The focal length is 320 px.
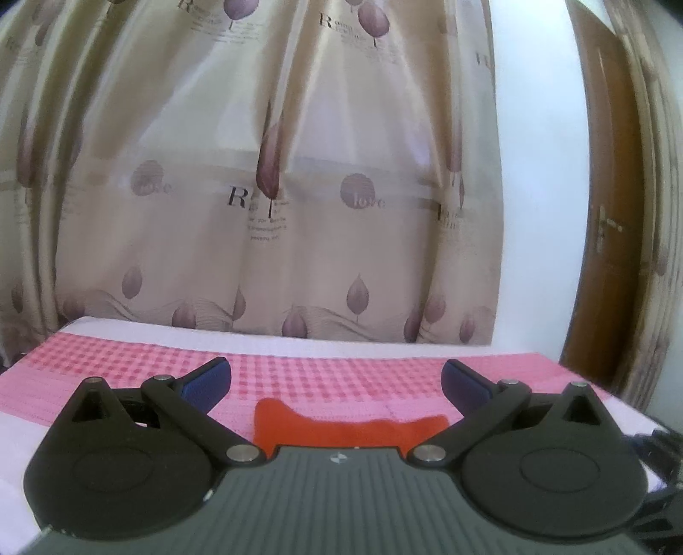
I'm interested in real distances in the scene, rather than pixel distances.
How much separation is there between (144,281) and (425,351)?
636mm

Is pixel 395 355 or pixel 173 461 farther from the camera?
pixel 395 355

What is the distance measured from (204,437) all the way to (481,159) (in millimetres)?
808

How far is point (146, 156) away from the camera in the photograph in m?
0.516

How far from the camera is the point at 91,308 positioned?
56.2 cm

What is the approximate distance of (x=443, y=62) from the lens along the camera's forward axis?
0.567 meters

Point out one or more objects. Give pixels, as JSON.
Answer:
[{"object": "brown wooden door", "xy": [611, 214]}]

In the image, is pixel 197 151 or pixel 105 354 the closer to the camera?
pixel 105 354

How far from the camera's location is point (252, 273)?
623 millimetres

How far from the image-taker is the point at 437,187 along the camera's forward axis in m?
0.675

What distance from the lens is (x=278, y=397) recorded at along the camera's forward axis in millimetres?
439

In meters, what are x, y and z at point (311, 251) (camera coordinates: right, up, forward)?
(-0.048, 0.066, 0.654)

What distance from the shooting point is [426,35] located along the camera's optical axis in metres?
0.569

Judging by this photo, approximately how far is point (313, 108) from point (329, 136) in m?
0.068

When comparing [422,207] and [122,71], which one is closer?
[122,71]

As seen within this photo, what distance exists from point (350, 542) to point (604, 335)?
1450 millimetres

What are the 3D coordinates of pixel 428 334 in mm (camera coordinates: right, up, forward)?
(225, -121, 741)

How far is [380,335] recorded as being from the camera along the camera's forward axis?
2.411ft
